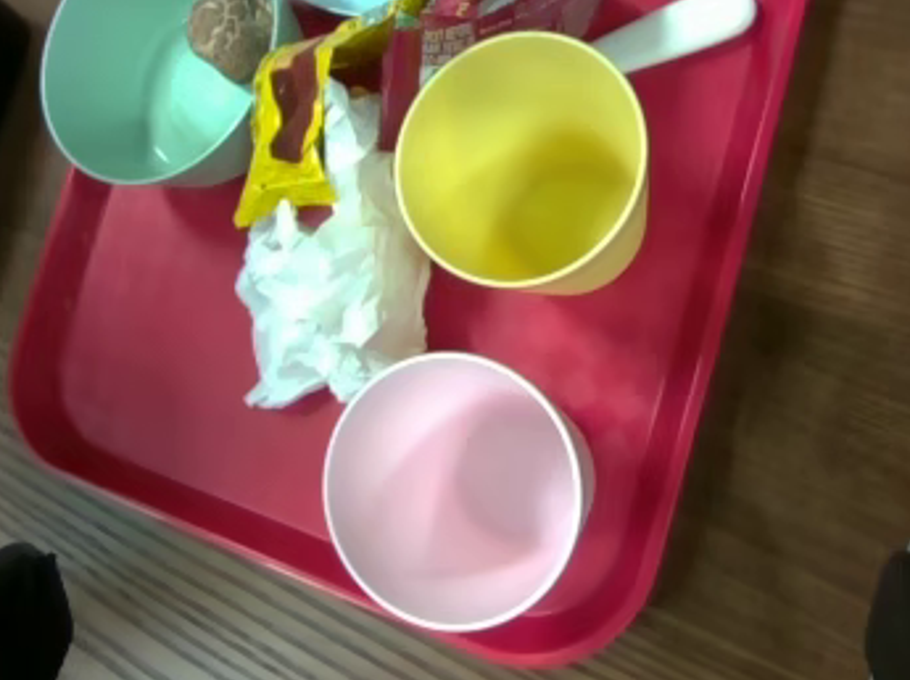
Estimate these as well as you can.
For alignment with the red tray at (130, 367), what lateral step should the arm take (inches)? Just the number. Positive means right. -6
How far in front of the end effector tip, along its axis, is the yellow cup (inches)? Just the number. 9
Is the yellow cup on the gripper's right or left side? right
Please report the distance between the fingertips and the tissue. (in inches) Just the number. 8
